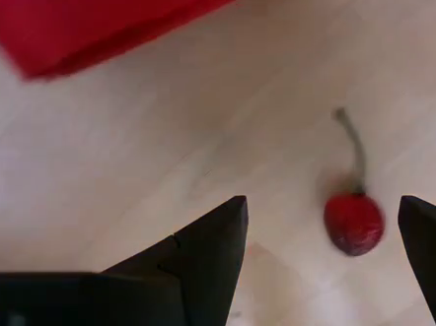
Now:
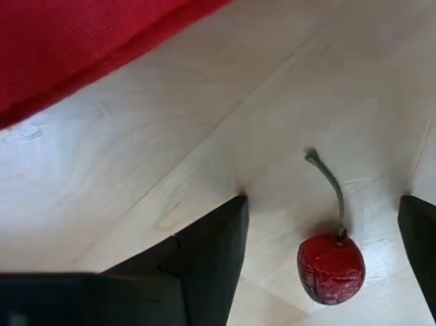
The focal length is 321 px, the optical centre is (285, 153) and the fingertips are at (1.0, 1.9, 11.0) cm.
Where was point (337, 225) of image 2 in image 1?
[358, 182]
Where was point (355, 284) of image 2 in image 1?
[378, 231]
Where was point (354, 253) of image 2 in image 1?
[374, 207]
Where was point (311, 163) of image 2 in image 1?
[336, 124]
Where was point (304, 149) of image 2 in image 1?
[332, 109]
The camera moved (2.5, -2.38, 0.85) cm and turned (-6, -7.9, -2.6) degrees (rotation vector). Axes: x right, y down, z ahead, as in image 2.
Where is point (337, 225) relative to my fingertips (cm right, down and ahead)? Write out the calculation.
Same point in image 1: (358, 182)
Lens distortion: small
Without the rotation = (358, 182) rotated by (6, 7.9, 2.6) degrees = (405, 153)
Shift in y = 153 − 225 = -72 px
Pixels from centre = 153 − 153 = 0 px
Depth = (focal length × move down − pixels from centre × move ahead) / shift = (321 × (-2.38) − 0 × 0.85) / (-72) = (-763.98 − 0) / (-72) = -763.98 / (-72) = 10.6 cm
Right of the camera = (x − centre x) × depth / focal length = (337 − 285) × 10.6 / 321 = 1.7 cm
Down from the camera = (y − centre y) × depth / focal length = (225 − 153) × 10.6 / 321 = 2.4 cm
From the fingertips = (right, down, depth) − fingertips = (1.7, 2.4, 10.6) − (1.0, 1.9, 11.0) = (0.7, 0.5, -0.4) cm
Is that point where the fingertips would close? yes
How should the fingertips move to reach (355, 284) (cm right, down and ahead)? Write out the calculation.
Same point in image 1: (378, 231)
Lens distortion: small
Without the rotation = (378, 231) rotated by (6, 7.9, 2.6) degrees = (423, 204)
Shift in y = 204 − 284 = -80 px
Pixels from centre = 204 − 153 = 51 px
Depth = (focal length × move down − pixels from centre × move ahead) / shift = (321 × (-2.38) − 51 × 0.85) / (-80) = (-763.98 − 43.35) / (-80) = -807.33 / (-80) = 10.1 cm
Right of the camera = (x − centre x) × depth / focal length = (355 − 285) × 10.1 / 321 = 2.2 cm
Down from the camera = (y − centre y) × depth / focal length = (284 − 153) × 10.1 / 321 = 4.1 cm
From the fingertips = (right, down, depth) − fingertips = (2.2, 4.1, 10.1) − (1.0, 1.9, 11.0) = (1.2, 2.2, -0.9) cm
Is that point where the fingertips would close? no
